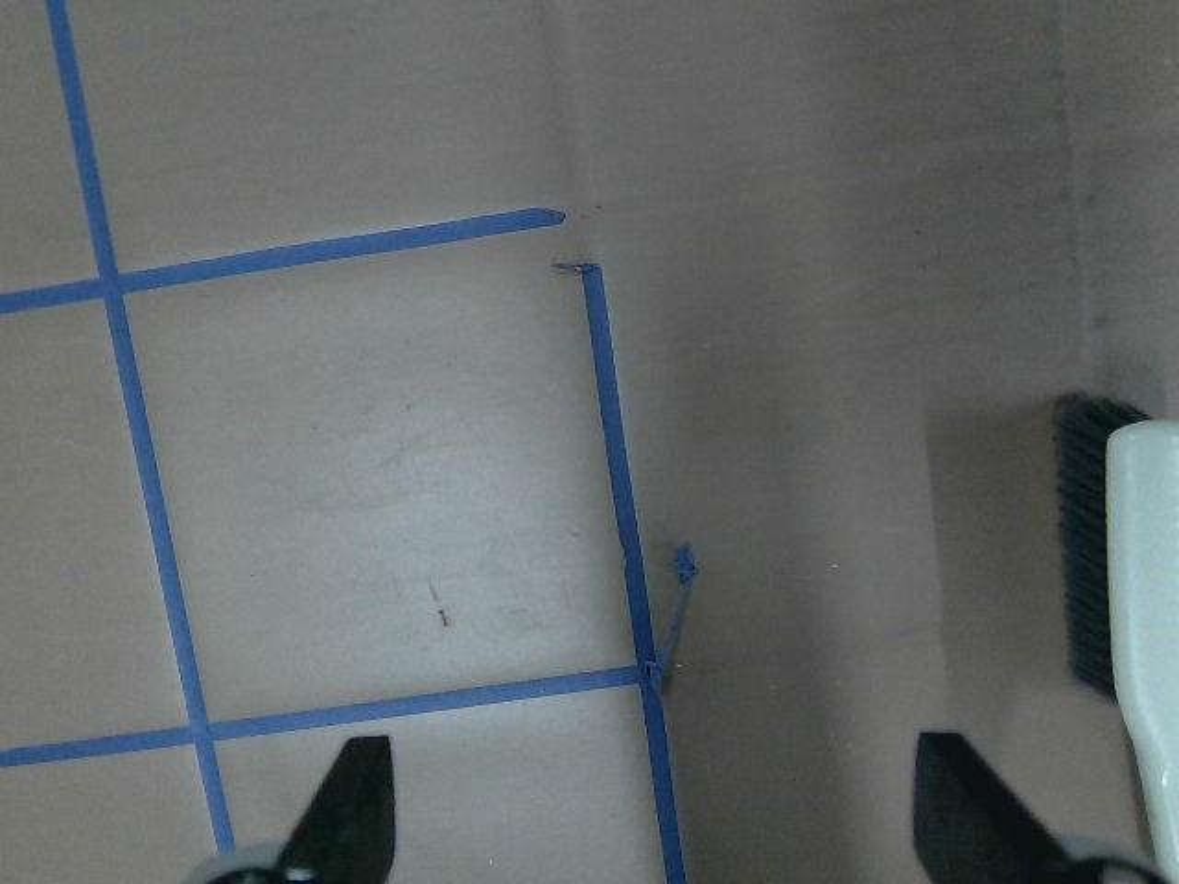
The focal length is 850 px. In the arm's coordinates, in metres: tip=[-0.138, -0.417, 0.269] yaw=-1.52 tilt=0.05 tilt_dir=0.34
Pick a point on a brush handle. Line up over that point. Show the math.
Brush handle: pixel (1144, 450)
Spot straight below the gripper: (630, 520)
Offset right in the picture ≈ 0.225 m
Offset up in the picture ≈ 0.036 m
Picture right, in the arm's axes = (cos(yaw), sin(yaw)) = (cos(-1.52), sin(-1.52)) = (0.051, -0.999)
Picture up, in the arm's axes = (-sin(yaw), cos(yaw)) = (0.999, 0.051)
Move = offset right × picture right + offset up × picture up = 0.225 × (0.051, -0.999) + 0.036 × (0.999, 0.051) = (0.047, -0.223) m
Goal = tip + move = (-0.138, -0.417) + (0.047, -0.223) = (-0.091, -0.640) m
Distance to move = √(0.047² + (-0.223)²) = 0.228 m
Lined up to begin with (within 0.02 m)? 0.228 ≥ 0.02, so no
